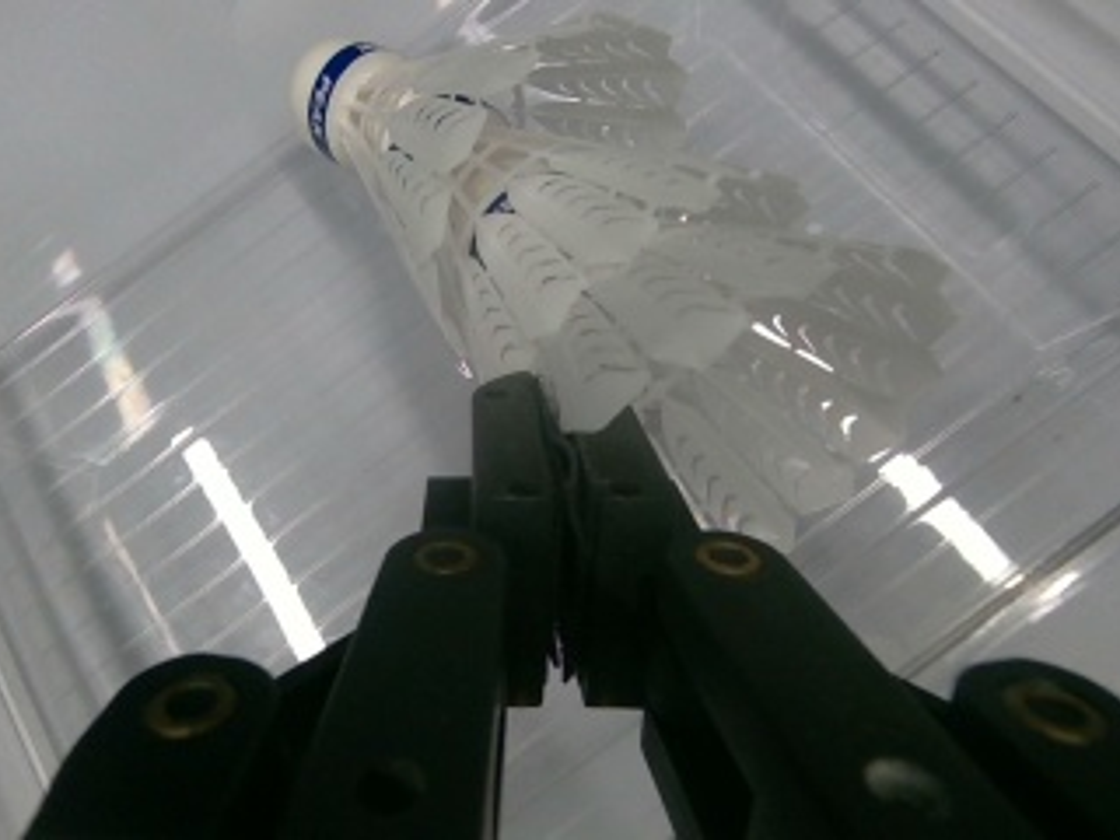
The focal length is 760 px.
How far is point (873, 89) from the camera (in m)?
0.163
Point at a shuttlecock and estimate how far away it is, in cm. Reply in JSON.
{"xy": [614, 271], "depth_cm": 10.9}
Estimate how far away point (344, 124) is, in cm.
14.5
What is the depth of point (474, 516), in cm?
8.2
